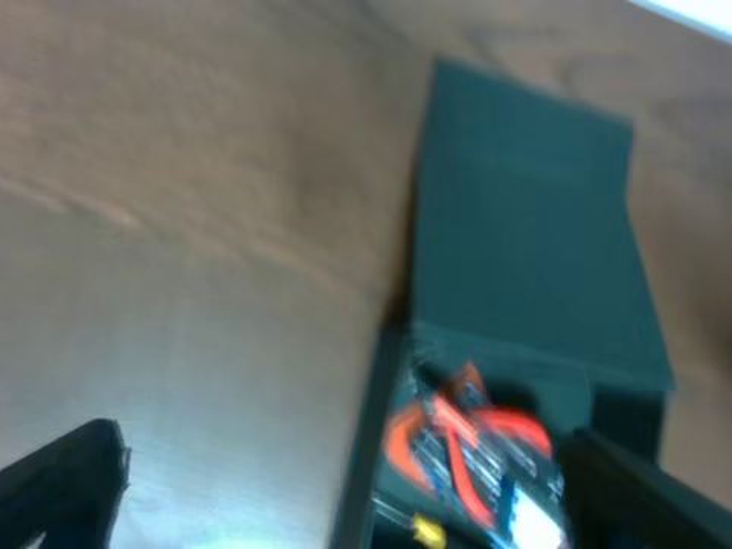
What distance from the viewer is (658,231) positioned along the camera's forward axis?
0.464 m

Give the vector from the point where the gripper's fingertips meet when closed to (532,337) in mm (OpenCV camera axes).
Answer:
(118, 9, 245)

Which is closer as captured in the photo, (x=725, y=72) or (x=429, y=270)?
(x=429, y=270)

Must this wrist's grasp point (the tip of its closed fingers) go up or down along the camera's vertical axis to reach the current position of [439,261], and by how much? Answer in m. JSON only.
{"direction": "up", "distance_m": 0.043}

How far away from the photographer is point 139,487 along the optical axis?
1.113 ft

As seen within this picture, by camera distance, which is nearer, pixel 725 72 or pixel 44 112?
pixel 44 112

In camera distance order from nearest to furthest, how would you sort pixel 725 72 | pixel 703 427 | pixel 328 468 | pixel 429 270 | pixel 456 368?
pixel 429 270
pixel 328 468
pixel 456 368
pixel 703 427
pixel 725 72

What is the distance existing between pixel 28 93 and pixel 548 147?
0.419 m

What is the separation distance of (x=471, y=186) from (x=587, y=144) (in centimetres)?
13.5

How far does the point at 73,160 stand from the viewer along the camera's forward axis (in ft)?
1.150

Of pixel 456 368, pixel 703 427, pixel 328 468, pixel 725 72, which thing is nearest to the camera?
pixel 328 468

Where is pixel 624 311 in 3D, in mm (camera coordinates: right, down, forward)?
(194, 28, 380)

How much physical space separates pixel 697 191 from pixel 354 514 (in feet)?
1.406

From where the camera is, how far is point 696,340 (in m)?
0.461

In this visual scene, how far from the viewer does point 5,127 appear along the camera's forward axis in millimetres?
342

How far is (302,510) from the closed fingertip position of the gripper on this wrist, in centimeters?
30.6

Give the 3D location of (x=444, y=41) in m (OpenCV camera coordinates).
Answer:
(0.068, -0.202, 0.432)

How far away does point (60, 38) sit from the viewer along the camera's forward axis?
0.357 metres

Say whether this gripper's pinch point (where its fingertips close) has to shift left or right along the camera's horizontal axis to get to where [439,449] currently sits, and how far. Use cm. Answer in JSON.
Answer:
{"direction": "right", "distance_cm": 5.8}

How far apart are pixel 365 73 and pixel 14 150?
272mm

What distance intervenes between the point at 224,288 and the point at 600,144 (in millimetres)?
356

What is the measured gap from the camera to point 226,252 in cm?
37.0

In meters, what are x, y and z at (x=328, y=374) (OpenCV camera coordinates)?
(-0.029, 0.076, 0.378)

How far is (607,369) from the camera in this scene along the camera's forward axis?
346 millimetres

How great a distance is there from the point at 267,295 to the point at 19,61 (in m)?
0.249

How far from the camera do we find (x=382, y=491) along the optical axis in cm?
37.6

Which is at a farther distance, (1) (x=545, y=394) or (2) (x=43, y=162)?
(1) (x=545, y=394)
